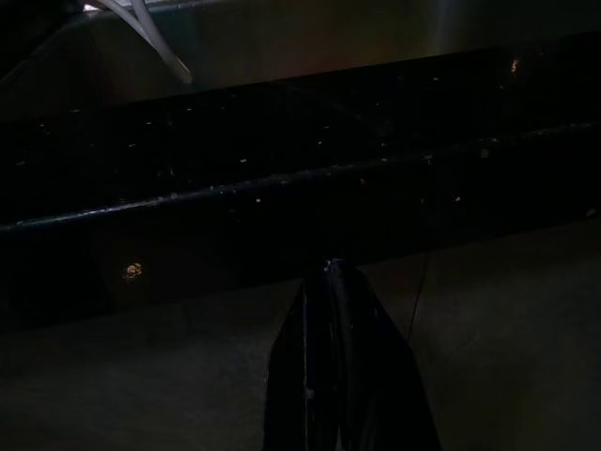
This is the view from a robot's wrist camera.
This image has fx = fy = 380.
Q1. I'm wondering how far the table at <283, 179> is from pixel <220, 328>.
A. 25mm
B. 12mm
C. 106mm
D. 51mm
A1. C.

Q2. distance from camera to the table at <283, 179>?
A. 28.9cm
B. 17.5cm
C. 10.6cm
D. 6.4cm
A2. C.

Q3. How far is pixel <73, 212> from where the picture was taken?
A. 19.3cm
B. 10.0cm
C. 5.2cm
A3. B.

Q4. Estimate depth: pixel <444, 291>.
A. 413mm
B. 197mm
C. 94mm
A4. B.

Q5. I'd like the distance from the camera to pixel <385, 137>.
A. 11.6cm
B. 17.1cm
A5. A.

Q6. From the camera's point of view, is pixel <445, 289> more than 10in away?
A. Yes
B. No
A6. B.

